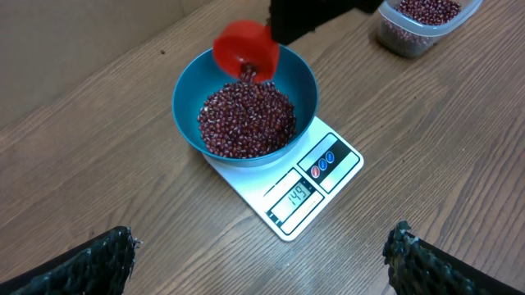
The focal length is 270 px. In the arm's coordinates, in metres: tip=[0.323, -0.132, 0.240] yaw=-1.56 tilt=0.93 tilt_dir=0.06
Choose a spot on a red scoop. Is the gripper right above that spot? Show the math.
Red scoop: pixel (244, 45)
Spot straight below the gripper: (276, 271)
Gap right in the picture ≈ -0.023 m
Gap up in the picture ≈ 0.183 m
Picture right, in the arm's axes = (cos(yaw), sin(yaw)) = (cos(-1.56), sin(-1.56)) = (0.011, -1.000)
Picture up, in the arm's axes = (-sin(yaw), cos(yaw)) = (1.000, 0.011)
Move = gap right * picture right + gap up * picture up = -0.023 * (0.011, -1.000) + 0.183 * (1.000, 0.011) = (0.183, 0.025) m
New position = tip + move = (0.323, -0.132) + (0.183, 0.025) = (0.506, -0.107) m
Length of the move = sqrt(0.183^2 + 0.025^2) = 0.185 m
Lined up (within 0.02 m)? 0.185 >= 0.02, so no
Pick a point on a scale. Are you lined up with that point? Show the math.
Scale: pixel (289, 188)
Spot straight below the gripper: (276, 271)
Gap right in the picture ≈ 0.018 m
Gap up in the picture ≈ 0.095 m
Picture right, in the arm's axes = (cos(yaw), sin(yaw)) = (cos(-1.56), sin(-1.56)) = (0.011, -1.000)
Picture up, in the arm's axes = (-sin(yaw), cos(yaw)) = (1.000, 0.011)
Move = gap right * picture right + gap up * picture up = 0.018 * (0.011, -1.000) + 0.095 * (1.000, 0.011) = (0.095, -0.017) m
New position = tip + move = (0.323, -0.132) + (0.095, -0.017) = (0.418, -0.149) m
Length of the move = sqrt(0.095^2 + (-0.017)^2) = 0.097 m
Lined up (within 0.02 m)? 0.097 >= 0.02, so no
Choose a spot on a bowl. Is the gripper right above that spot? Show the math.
Bowl: pixel (203, 78)
Spot straight below the gripper: (276, 271)
Gap right in the picture ≈ -0.091 m
Gap up in the picture ≈ 0.226 m
Picture right, in the arm's axes = (cos(yaw), sin(yaw)) = (cos(-1.56), sin(-1.56)) = (0.011, -1.000)
Picture up, in the arm's axes = (-sin(yaw), cos(yaw)) = (1.000, 0.011)
Move = gap right * picture right + gap up * picture up = -0.091 * (0.011, -1.000) + 0.226 * (1.000, 0.011) = (0.225, 0.093) m
New position = tip + move = (0.323, -0.132) + (0.225, 0.093) = (0.548, -0.039) m
Length of the move = sqrt(0.225^2 + 0.093^2) = 0.243 m
Lined up (within 0.02 m)? 0.243 >= 0.02, so no
